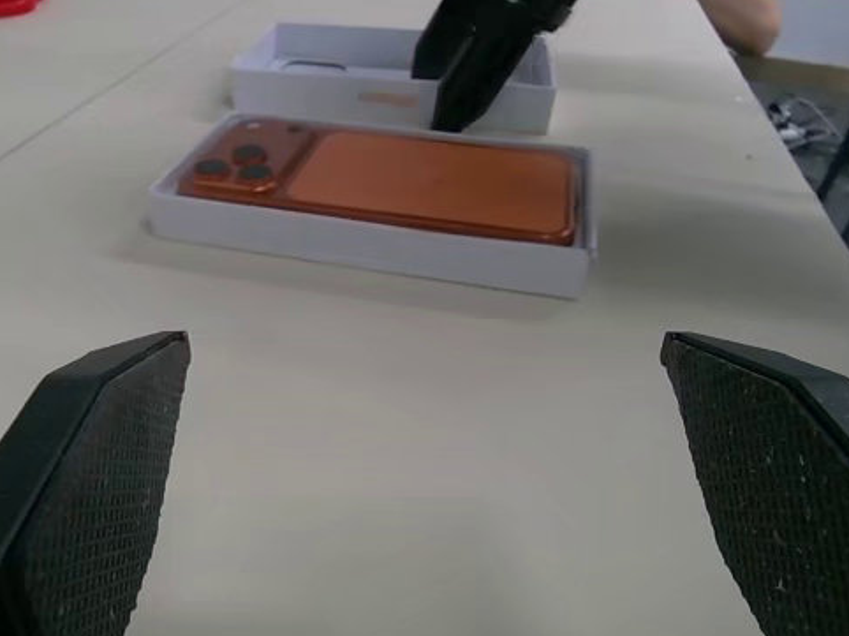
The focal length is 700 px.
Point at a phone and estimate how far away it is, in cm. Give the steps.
Pixel: (427, 184)
Endpoints: (194, 156), (579, 199)
Size in pixels = sqrt((579 - 194)^2 + (199 - 156)^2) = 387 px
Real size ≈ 15.6 cm
Distance = focal length * real size / size in pixels = 700 * 15.6 / 387 = 28.2 cm
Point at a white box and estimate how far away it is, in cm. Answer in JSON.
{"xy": [360, 60], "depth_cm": 42.9}
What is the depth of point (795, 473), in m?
0.072
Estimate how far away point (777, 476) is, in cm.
7.5
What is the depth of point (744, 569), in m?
0.081
